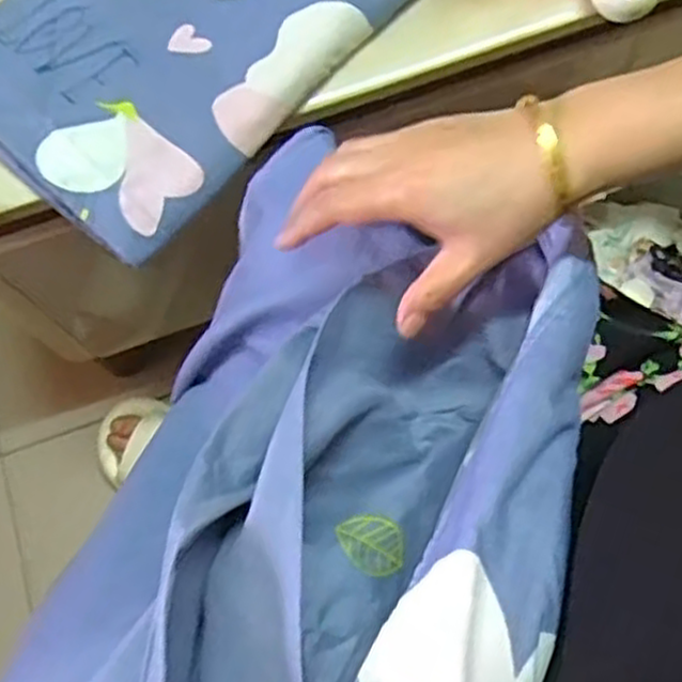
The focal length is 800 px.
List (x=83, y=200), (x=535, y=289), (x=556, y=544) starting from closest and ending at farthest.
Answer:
(x=556, y=544) → (x=535, y=289) → (x=83, y=200)

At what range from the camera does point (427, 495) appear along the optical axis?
1.550ft

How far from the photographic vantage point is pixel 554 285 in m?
0.422

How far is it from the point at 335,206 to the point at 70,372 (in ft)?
2.388

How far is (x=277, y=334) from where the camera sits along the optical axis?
21.35 inches

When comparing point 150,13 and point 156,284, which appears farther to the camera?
point 156,284

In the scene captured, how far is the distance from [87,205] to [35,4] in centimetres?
19.0

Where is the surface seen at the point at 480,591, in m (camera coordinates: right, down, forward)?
(0.057, 0.103, 0.330)

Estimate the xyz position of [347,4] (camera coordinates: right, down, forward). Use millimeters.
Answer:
(6, -260, 612)

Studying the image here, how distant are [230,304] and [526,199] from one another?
0.256 m

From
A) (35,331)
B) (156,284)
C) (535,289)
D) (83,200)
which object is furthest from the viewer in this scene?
(156,284)

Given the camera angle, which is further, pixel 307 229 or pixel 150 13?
pixel 150 13

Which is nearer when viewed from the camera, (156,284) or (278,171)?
(278,171)

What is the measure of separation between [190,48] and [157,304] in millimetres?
448

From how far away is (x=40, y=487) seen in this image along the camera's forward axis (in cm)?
100.6

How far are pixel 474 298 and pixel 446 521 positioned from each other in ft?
0.491

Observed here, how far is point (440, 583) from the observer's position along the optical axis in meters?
0.338

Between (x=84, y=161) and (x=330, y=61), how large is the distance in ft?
0.665

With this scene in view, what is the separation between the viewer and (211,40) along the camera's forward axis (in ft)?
2.071

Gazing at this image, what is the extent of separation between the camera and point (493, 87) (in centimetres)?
72.5

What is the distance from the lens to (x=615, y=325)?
0.490 metres

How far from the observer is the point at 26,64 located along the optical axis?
63.5 cm

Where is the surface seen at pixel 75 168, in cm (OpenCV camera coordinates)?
(-19.7, -12.9, 60.6)
